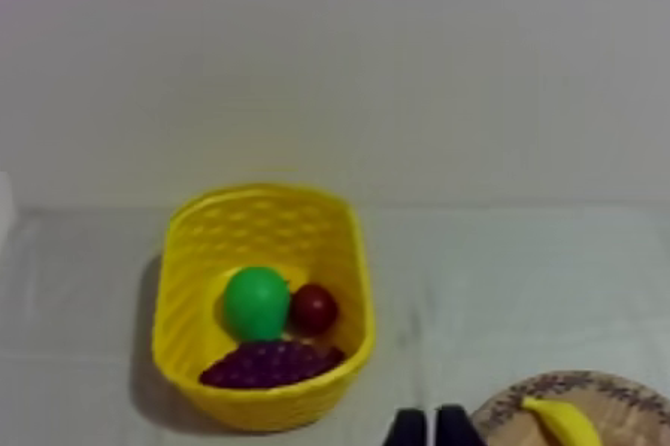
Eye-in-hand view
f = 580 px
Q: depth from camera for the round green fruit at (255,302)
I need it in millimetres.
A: About 555 mm.
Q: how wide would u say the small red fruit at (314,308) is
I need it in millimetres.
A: About 50 mm.
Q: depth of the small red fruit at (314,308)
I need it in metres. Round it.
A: About 0.58 m.
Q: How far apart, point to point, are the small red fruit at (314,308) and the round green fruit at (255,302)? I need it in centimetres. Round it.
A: About 6 cm.
